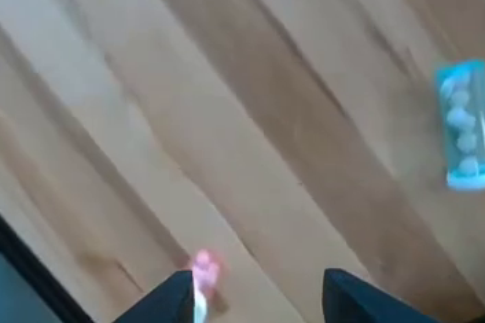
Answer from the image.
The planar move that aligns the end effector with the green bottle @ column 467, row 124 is 116 mm right and 17 mm up.
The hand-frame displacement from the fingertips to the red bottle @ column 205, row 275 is 23 mm left, 90 mm down and 169 mm forward.
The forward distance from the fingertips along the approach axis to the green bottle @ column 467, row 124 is 135 mm.
